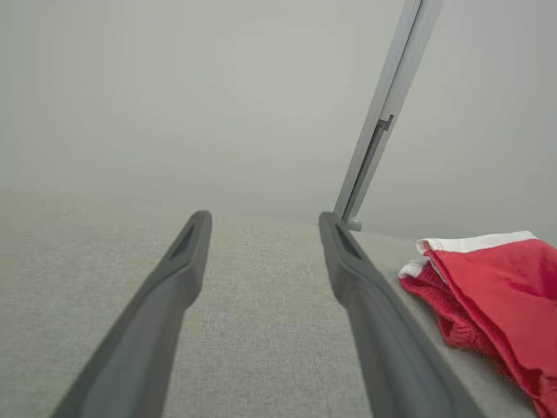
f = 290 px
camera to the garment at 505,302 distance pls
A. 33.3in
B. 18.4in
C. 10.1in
C
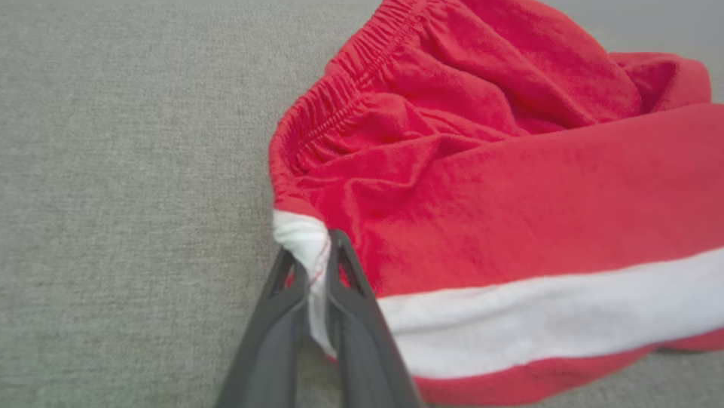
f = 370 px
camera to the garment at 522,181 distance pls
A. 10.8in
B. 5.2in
B
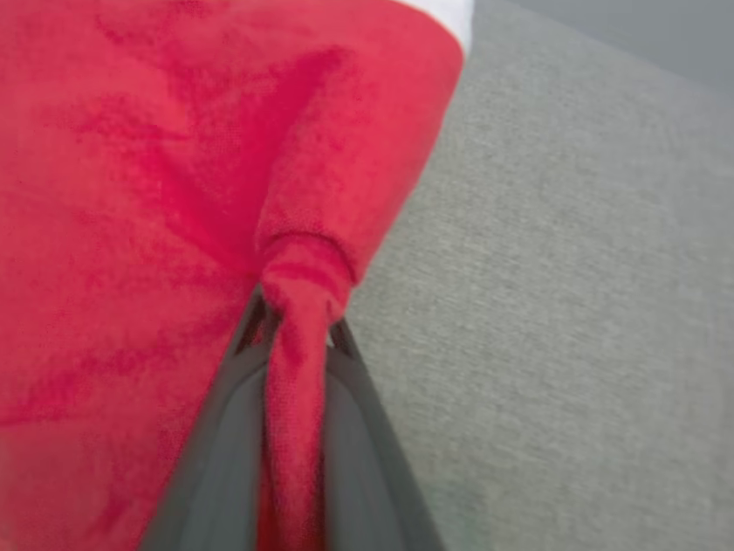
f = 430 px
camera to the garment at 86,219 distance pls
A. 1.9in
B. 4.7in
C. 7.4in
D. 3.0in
B
